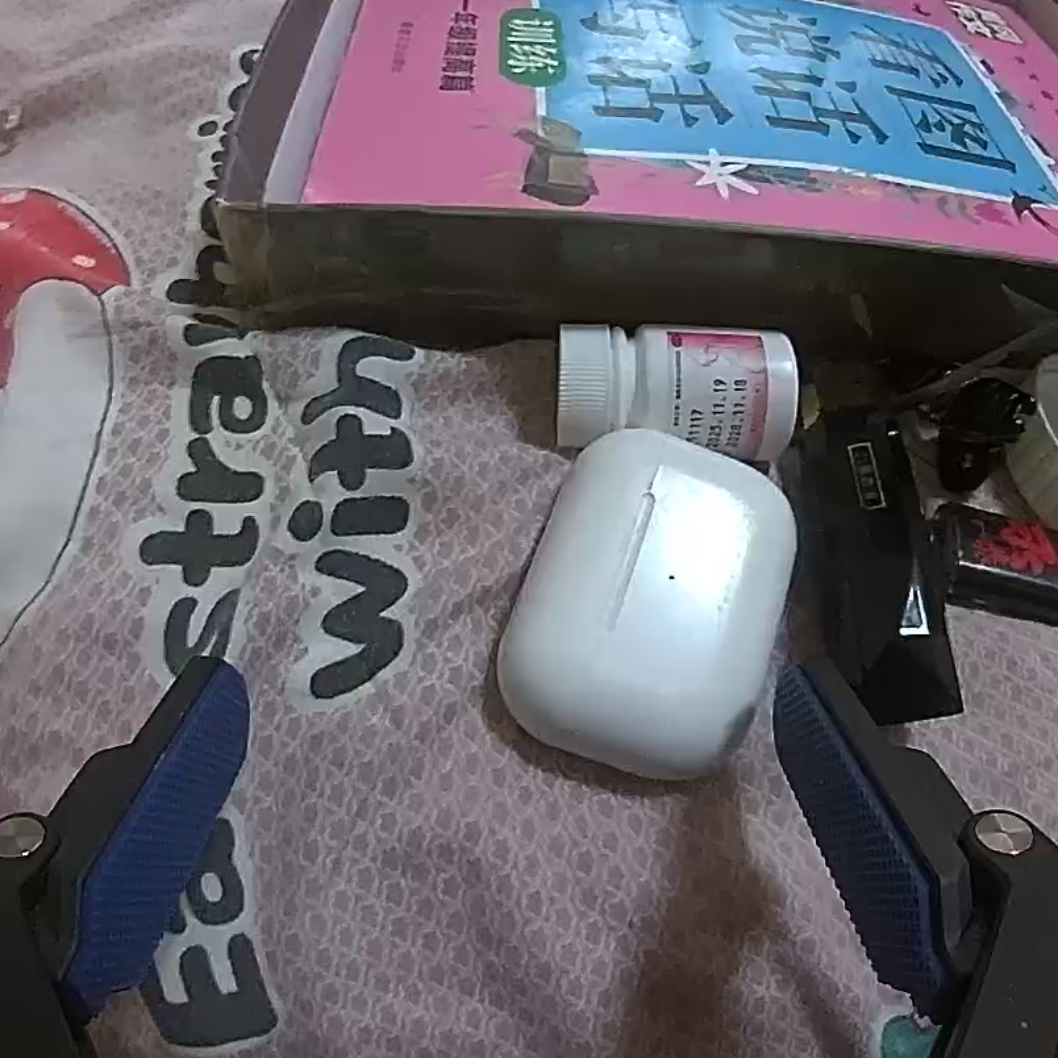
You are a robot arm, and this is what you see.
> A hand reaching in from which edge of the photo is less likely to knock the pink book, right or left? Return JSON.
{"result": "left"}
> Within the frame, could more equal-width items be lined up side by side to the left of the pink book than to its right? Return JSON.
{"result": "yes"}
